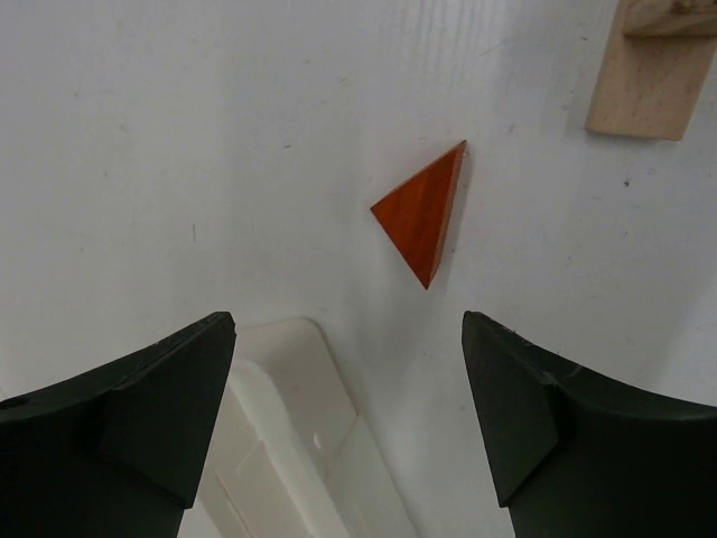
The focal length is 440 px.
Q: For someone standing behind the camera and facing the same way, is the placed wood block at x=651, y=79 to their right or left of the red-brown triangular block at x=415, y=212?
[A] left
[B] right
A: [B] right
Q: If rows were numbered upward starting from the bottom edge, which of the placed wood block at x=651, y=79 or the red-brown triangular block at x=415, y=212 would be in a higher-numbered row?
[A] the placed wood block
[B] the red-brown triangular block
A: [A] the placed wood block
Q: Which is nearer the right edge of the frame, the red-brown triangular block at x=415, y=212 or the placed wood block at x=651, y=79?
[A] the placed wood block
[B] the red-brown triangular block
A: [A] the placed wood block
